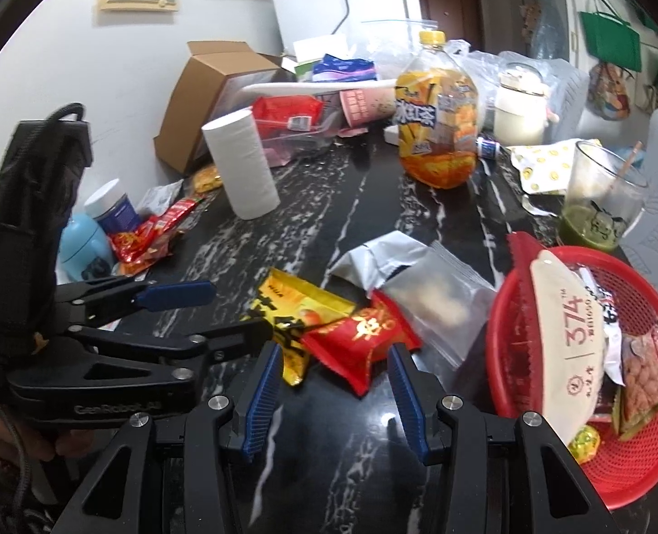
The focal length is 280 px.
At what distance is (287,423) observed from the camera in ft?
0.53

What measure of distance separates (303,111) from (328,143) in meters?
0.07

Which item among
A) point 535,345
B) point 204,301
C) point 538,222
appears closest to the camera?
point 535,345

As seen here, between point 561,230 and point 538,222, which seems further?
point 538,222

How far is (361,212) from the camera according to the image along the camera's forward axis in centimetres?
31.2

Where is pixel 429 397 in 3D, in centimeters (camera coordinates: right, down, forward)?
(3.2, 4.1, 7.7)

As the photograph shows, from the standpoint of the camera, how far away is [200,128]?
421mm

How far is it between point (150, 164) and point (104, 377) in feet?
1.78

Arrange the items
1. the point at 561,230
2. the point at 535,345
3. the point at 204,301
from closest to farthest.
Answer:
1. the point at 535,345
2. the point at 204,301
3. the point at 561,230

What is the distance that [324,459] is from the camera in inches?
5.53

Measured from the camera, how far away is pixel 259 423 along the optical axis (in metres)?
0.07

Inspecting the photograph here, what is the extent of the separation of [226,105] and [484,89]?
1.537 ft

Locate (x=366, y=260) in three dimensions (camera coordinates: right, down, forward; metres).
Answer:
(0.028, -0.005, 0.210)

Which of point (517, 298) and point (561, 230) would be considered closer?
point (517, 298)

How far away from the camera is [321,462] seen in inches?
5.50

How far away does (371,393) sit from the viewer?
0.17 meters

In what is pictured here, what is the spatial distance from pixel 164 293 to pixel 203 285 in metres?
0.03

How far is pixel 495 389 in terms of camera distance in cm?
10.2

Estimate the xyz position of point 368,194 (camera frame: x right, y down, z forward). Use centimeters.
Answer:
(4.9, -9.0, 33.7)

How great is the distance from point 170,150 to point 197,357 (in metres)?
0.52

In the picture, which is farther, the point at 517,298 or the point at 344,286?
the point at 344,286

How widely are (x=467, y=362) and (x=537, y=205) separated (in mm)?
243

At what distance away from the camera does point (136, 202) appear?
44.1 centimetres
